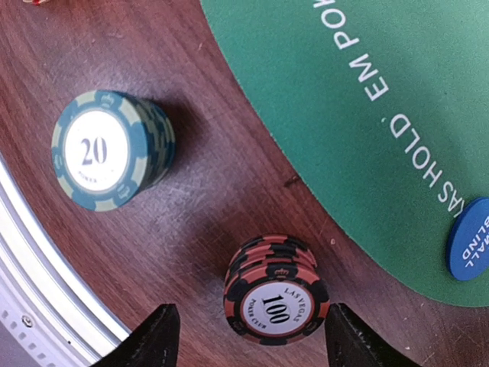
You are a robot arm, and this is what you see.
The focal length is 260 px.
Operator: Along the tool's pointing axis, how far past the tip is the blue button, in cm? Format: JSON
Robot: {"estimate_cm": 1.8}
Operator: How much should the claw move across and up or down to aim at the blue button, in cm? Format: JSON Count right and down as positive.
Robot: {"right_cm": 11.5, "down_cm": -2.0}
